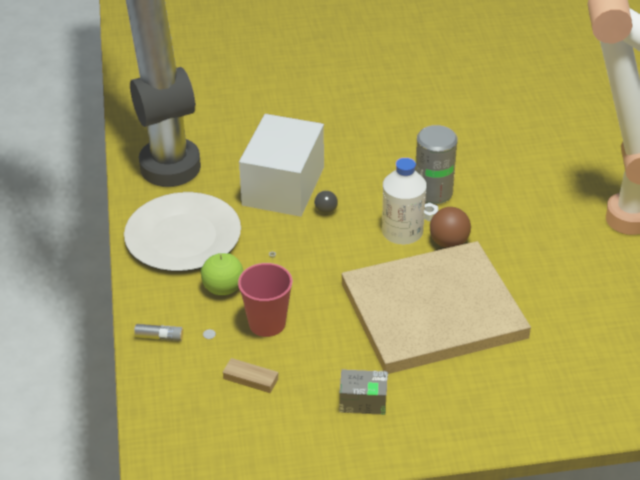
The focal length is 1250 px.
Query: Which one is more distant from the lens: the block at (250,375) or the spot at pixel (163,207)?
Result: spot at pixel (163,207)
Query: Find the distance between the box at (434,307) and the camera. (in m) Number only.
Result: 1.87
Query: The can at (437,162) is how far from the camera (m)? Number only.
Result: 2.02
